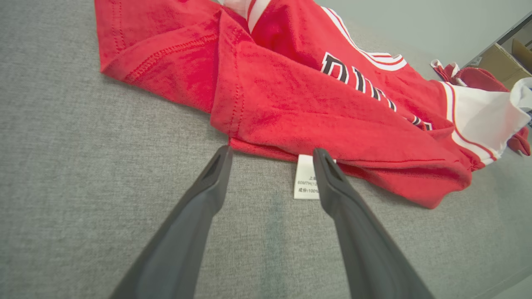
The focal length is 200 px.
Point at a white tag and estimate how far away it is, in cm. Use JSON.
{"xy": [305, 186], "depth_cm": 13.3}
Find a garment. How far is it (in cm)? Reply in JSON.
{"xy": [270, 69], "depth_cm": 13.3}
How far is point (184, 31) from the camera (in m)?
0.130
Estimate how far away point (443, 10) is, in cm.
66.1
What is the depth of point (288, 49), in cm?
14.4
